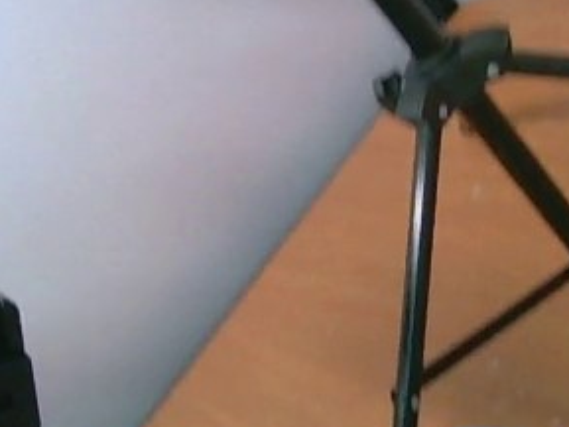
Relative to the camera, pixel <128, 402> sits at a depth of 33.0in.
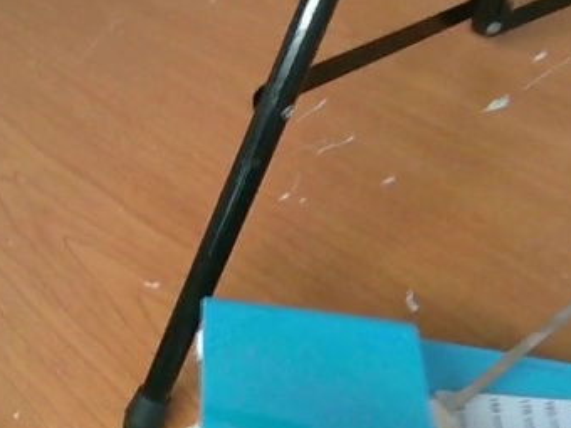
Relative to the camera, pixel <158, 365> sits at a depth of 10.8in.
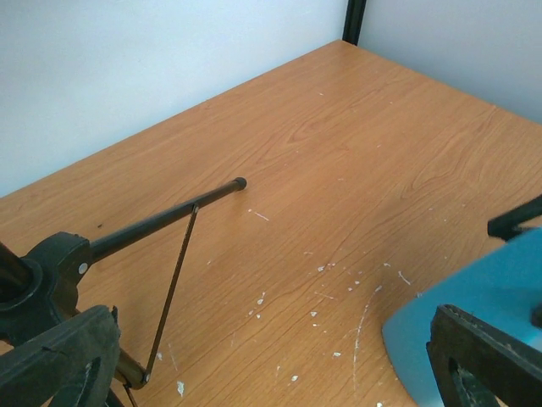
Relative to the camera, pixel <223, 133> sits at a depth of 21.7in.
